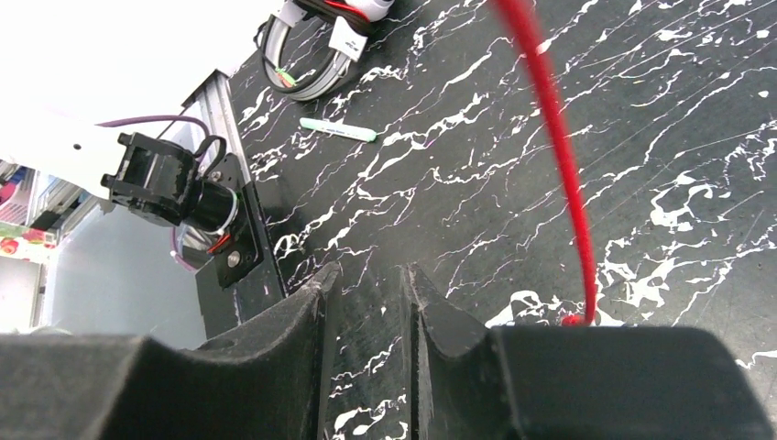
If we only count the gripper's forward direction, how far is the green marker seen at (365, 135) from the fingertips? Roughly 274 millimetres.
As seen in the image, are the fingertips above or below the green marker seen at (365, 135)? The fingertips appear below the green marker seen at (365, 135) in the image.
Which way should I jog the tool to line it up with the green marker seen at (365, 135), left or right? Left, as far as I can tell.
